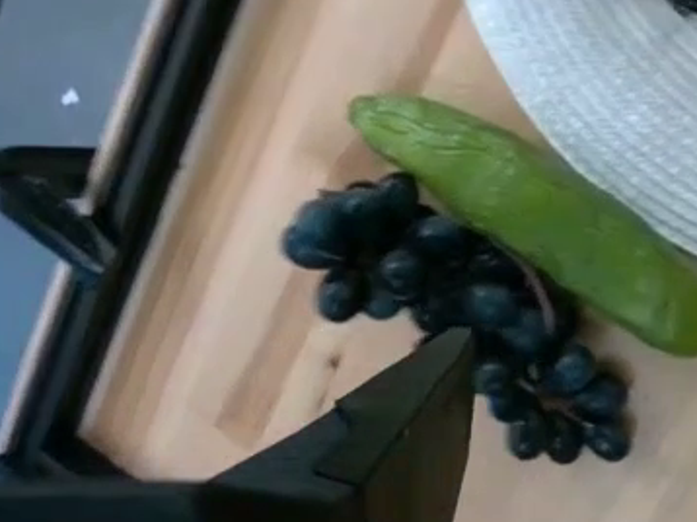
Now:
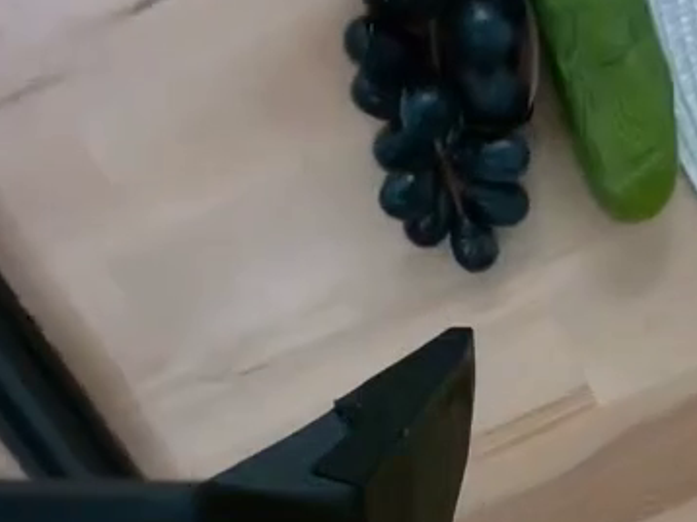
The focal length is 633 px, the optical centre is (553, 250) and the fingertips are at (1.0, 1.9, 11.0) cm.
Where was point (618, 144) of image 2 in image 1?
[641, 305]
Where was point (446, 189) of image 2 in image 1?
[555, 412]
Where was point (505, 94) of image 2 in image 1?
[535, 329]
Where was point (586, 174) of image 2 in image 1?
[641, 338]
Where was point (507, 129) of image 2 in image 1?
[558, 350]
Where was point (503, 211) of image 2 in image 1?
[607, 402]
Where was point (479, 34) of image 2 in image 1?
[488, 305]
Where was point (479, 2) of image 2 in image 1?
[476, 285]
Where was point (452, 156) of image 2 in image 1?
[540, 388]
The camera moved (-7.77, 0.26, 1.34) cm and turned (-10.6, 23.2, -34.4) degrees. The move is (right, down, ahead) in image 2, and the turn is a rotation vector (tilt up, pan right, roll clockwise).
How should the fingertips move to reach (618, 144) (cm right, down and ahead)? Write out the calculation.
Match in image 1: (641, 305)
Lens distortion: small
Without the rotation = (641, 305) rotated by (10.6, -23.2, 34.4) degrees = (382, 157)
Disparity in x = 382 - 618 = -236 px
Pixels from centre = 382 - 553 = -171 px
Depth = (focal length * move right - pixels from centre * move ahead) / disparity = (633 * (-7.77) - (-171) * 1.34) / (-236) = (-4918.41 - (-229.14)) / (-236) = -4689.27 / (-236) = 19.9 cm
Right of the camera = (x - centre x) * depth / focal length = (618 - 553) * 19.9 / 633 = 2.0 cm
Down from the camera = (y - centre y) * depth / focal length = (144 - 250) * 19.9 / 633 = -3.3 cm
From the fingertips = (right, down, depth) - fingertips = (2.0, -3.3, 19.9) - (1.0, 1.9, 11.0) = (1.0, -5.2, 8.9) cm
Would closing now pinch that exact spot? no
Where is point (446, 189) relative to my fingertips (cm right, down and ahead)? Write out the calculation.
Match in image 1: (555, 412)
Lens distortion: small
Without the rotation = (555, 412) rotated by (10.6, -23.2, 34.4) degrees = (235, 198)
Disparity in x = 235 - 446 = -211 px
Pixels from centre = 235 - 553 = -318 px
Depth = (focal length * move right - pixels from centre * move ahead) / disparity = (633 * (-7.77) - (-318) * 1.34) / (-211) = (-4918.41 - (-426.12)) / (-211) = -4492.29 / (-211) = 21.3 cm
Right of the camera = (x - centre x) * depth / focal length = (446 - 553) * 21.3 / 633 = -3.6 cm
Down from the camera = (y - centre y) * depth / focal length = (189 - 250) * 21.3 / 633 = -2.1 cm
From the fingertips = (right, down, depth) - fingertips = (-3.6, -2.1, 21.3) - (1.0, 1.9, 11.0) = (-4.6, -4.0, 10.3) cm
Would closing now pinch that exact spot? no
